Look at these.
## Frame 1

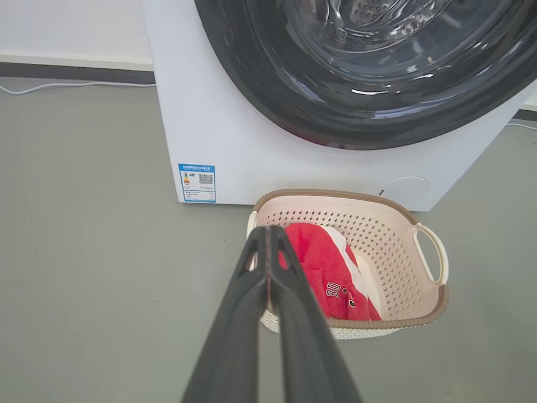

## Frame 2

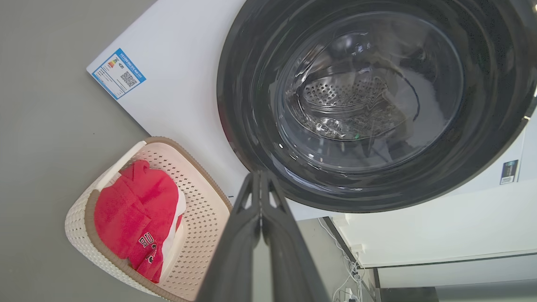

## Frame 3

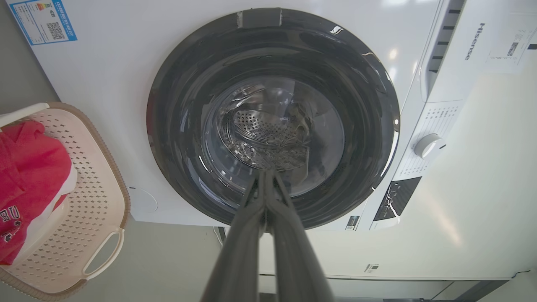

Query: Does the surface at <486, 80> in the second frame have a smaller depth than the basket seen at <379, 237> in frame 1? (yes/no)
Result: Yes.
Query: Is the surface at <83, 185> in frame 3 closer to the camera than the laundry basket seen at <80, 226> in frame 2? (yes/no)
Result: No.
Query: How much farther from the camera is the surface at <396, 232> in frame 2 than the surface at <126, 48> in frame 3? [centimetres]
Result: 87.2 cm.
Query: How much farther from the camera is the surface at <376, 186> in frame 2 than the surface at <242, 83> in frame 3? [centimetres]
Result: 10.9 cm.
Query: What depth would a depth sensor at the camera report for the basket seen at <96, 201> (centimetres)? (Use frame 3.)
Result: 44.4 cm.
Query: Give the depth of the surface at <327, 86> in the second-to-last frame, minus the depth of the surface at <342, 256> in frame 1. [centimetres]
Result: -9.7 cm.
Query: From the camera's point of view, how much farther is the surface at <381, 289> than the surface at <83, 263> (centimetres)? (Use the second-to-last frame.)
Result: 127.1 cm.
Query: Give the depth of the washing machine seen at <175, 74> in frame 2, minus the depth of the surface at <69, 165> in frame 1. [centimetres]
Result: -23.2 cm.
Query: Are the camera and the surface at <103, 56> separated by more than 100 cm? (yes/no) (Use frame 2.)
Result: No.
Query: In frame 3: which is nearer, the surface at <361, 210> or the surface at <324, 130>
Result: The surface at <324, 130>.
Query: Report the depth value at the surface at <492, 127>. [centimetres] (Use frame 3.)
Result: 41.8 cm.
